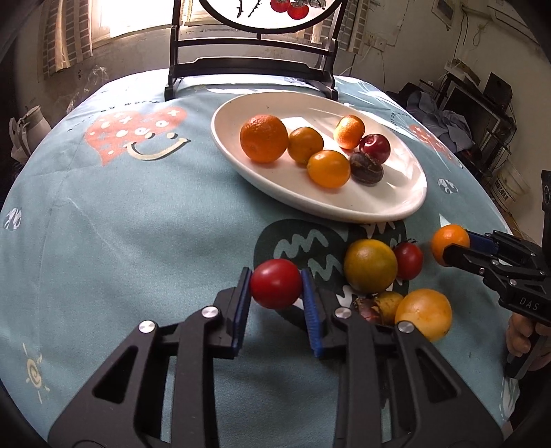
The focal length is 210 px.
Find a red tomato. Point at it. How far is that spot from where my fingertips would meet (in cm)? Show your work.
Where the fingertips would meet: pixel (275, 273), depth ≈ 13.1 cm
Red tomato: pixel (275, 283), depth ≈ 10.3 cm
Forward = object depth - fingertip depth = 10.3 - 13.1 = -2.8 cm
Right of the fingertips ≈ 0.0 cm
Down from the fingertips ≈ -0.2 cm
Total distance = √(forward² + right² + down²) = √((-2.8)² + 0.0² + (-0.2)²) = 2.8 cm
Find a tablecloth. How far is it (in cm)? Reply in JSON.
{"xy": [137, 241], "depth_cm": 13.2}
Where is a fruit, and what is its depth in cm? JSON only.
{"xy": [449, 243], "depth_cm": 13.2}
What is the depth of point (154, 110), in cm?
25.4
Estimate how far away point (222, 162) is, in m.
0.200
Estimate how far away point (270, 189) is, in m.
0.144
